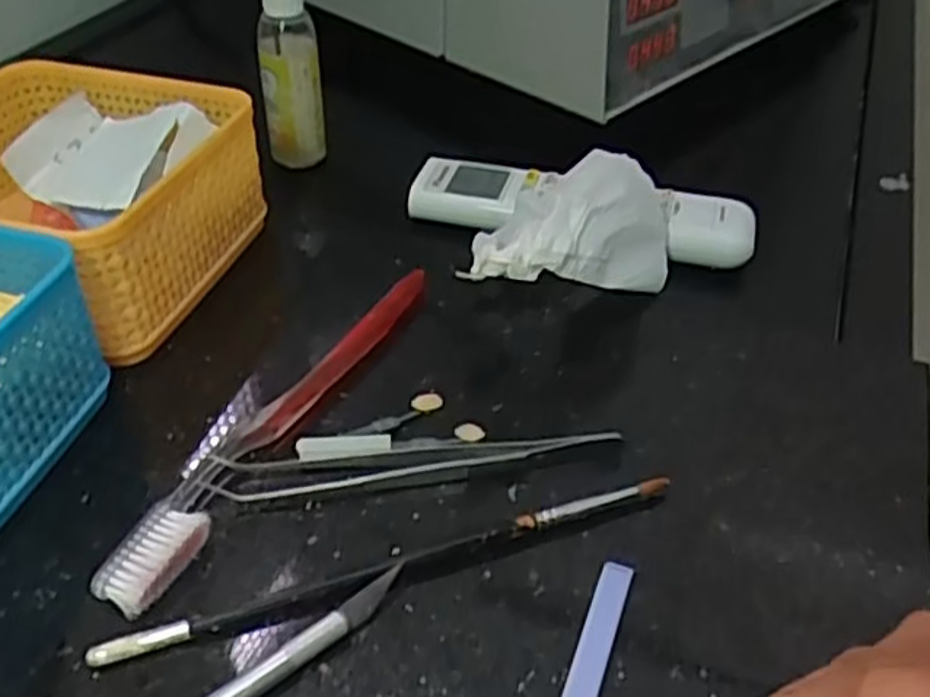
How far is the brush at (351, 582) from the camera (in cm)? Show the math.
Edge pixels: (87, 664), (666, 489)
Physical span parallel to the image plane ≈ 19.2 cm
Apparent span = √((666 − 87)² + (664 − 489)²) = 605 px
Focal length ≈ 890 px
Distance from the camera = focal length × physical span / apparent span = 890 × 19.2 / 605 = 28.2 cm
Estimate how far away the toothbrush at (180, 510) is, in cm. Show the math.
Edge pixels: (417, 268), (120, 611)
Physical span parallel to the image plane ≈ 16.7 cm
Apparent span = √((417 − 120)² + (611 − 268)²) = 454 px
Distance from the camera = focal length × physical span / apparent span = 890 × 16.7 / 454 = 32.7 cm
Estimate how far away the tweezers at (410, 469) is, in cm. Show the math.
Edge pixels: (217, 464), (621, 437)
Physical span parallel to the image plane ≈ 14.3 cm
Apparent span = √((621 − 217)² + (464 − 437)²) = 405 px
Distance from the camera = focal length × physical span / apparent span = 890 × 14.3 / 405 = 31.4 cm
